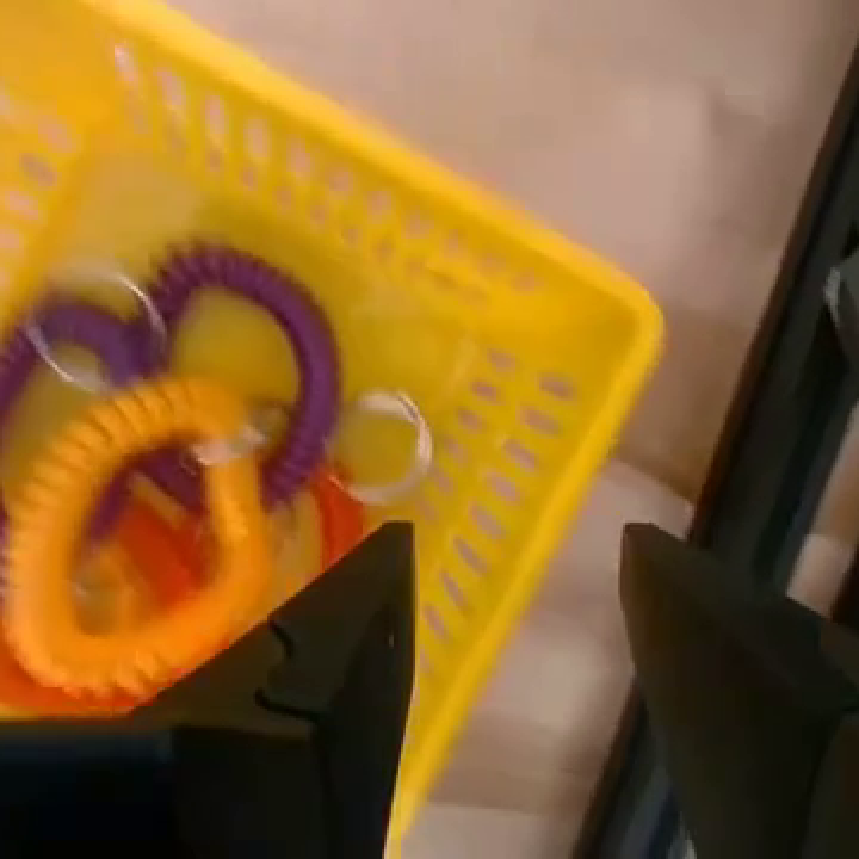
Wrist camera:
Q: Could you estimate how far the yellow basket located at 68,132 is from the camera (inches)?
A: 5.7
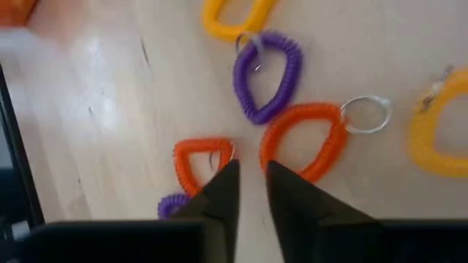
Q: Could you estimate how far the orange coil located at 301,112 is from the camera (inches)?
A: 5.4
